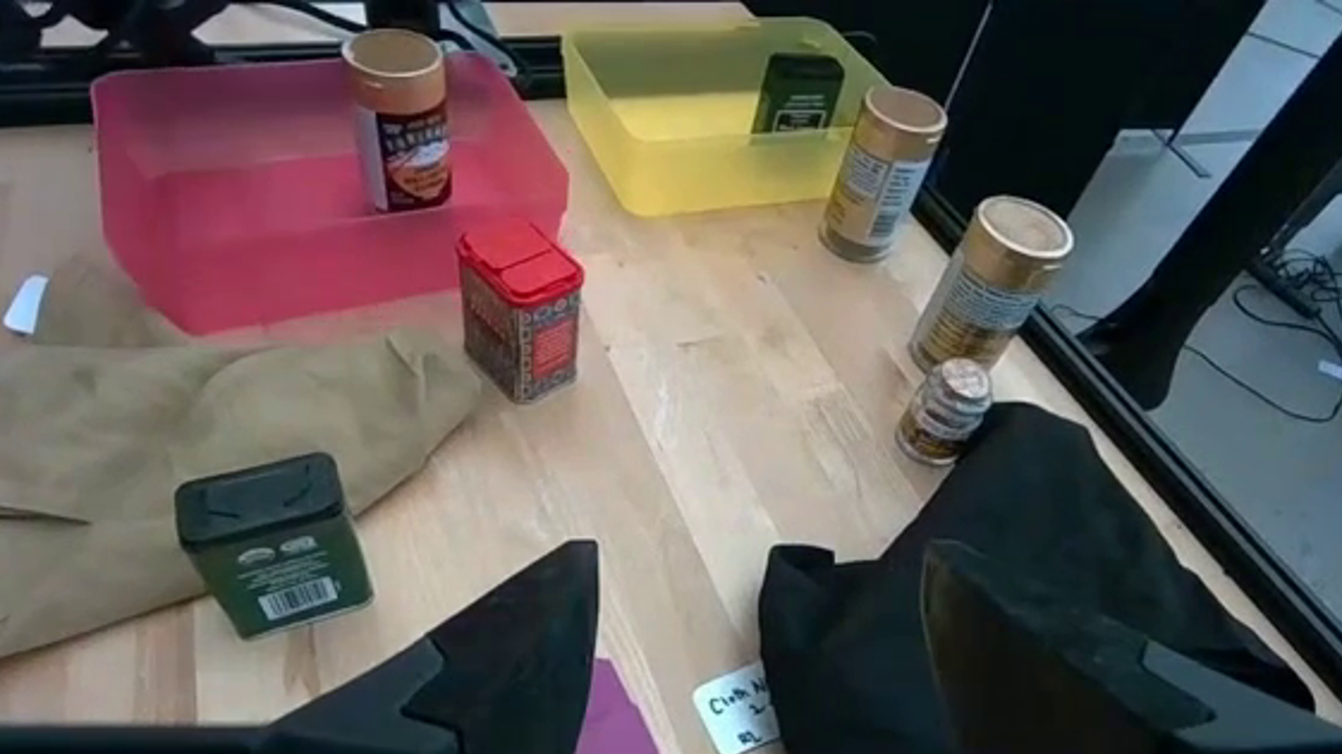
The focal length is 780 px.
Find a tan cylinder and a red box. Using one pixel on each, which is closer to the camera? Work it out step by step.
Tan cylinder: at (395, 120), depth ≈ 47.4 cm
Red box: at (522, 305), depth ≈ 39.4 cm
Compare the depths: 39.4 < 47.4
Closer: red box
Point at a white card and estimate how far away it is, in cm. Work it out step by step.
Location: (740, 714)
Edges: (724, 676), (754, 747)
Size in pixels = sqrt((754 - 724)^2 + (747 - 676)^2) = 77 px
True size ≈ 3.4 cm
Depth = focal length * true size / size in pixels = 780 * 3.4 / 77 = 34.4 cm
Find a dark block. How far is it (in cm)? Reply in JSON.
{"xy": [276, 549], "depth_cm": 30.4}
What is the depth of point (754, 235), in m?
0.595
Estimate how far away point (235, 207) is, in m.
0.519
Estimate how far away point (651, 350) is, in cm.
49.8
